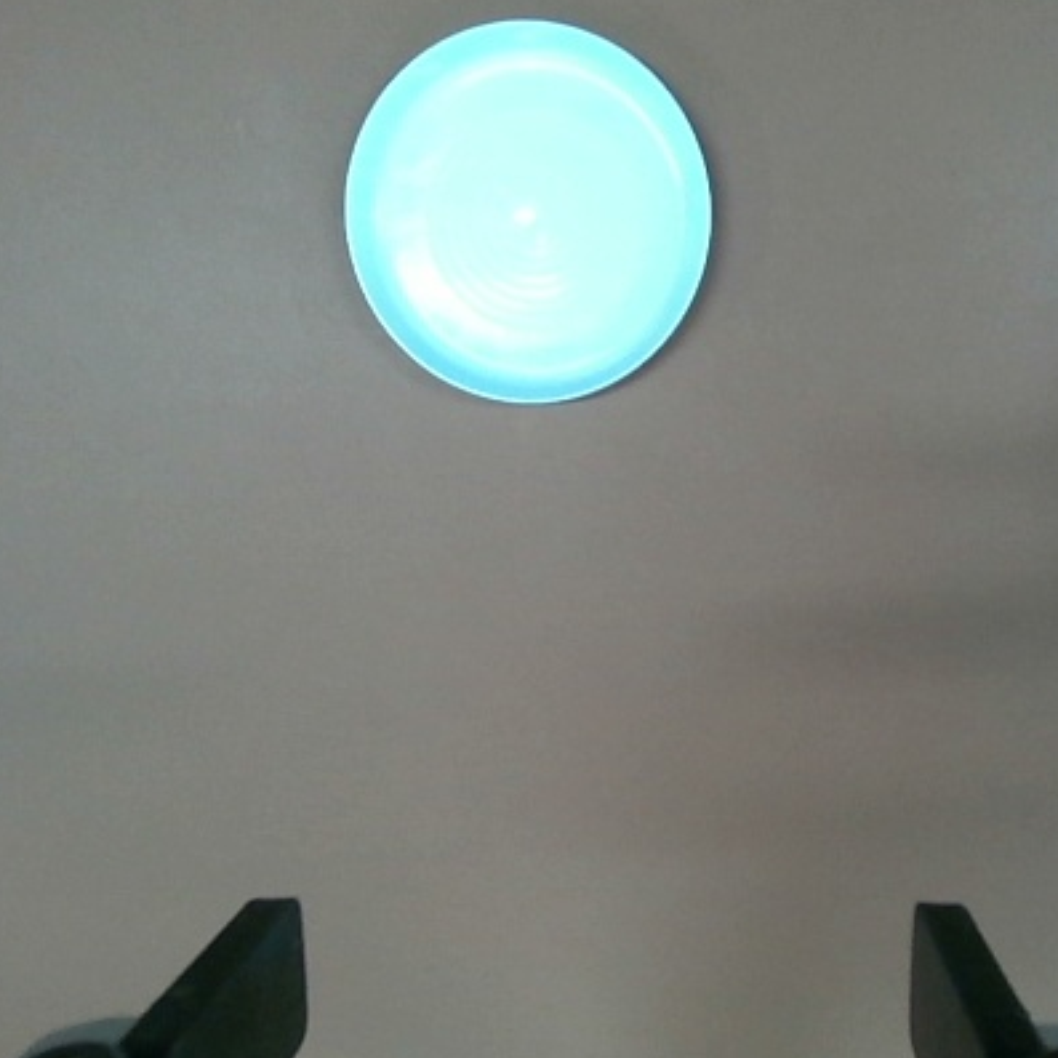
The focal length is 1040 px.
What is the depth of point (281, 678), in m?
0.59
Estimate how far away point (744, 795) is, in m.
0.60
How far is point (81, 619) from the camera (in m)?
0.58
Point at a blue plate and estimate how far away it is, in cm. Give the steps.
Position in the image: (531, 185)
Edge pixels: (529, 22), (529, 401)
Apparent size = 401 - 22 = 379 px
True size ≈ 18.5 cm
Depth = focal length × true size / apparent size = 1040 × 18.5 / 379 = 50.8 cm
